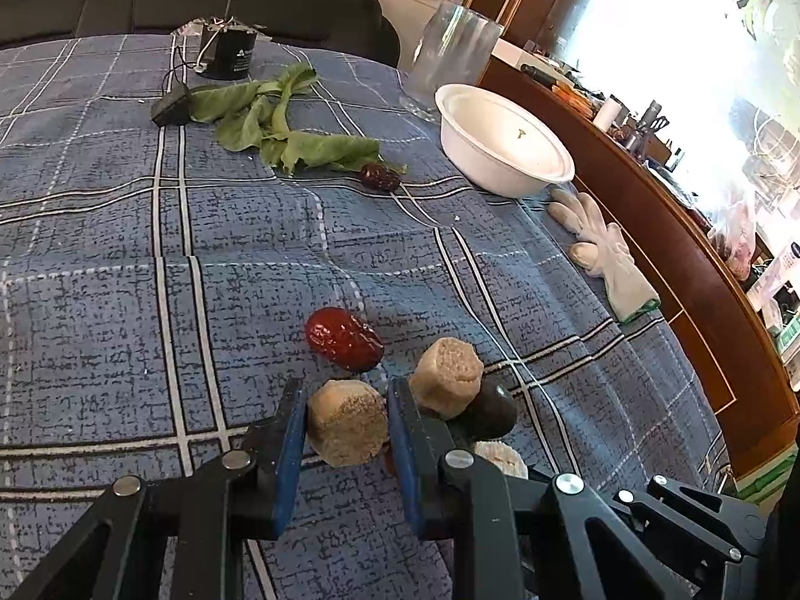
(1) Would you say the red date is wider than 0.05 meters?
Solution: No.
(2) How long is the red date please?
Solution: 0.033 meters.
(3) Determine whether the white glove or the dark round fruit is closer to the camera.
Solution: The dark round fruit.
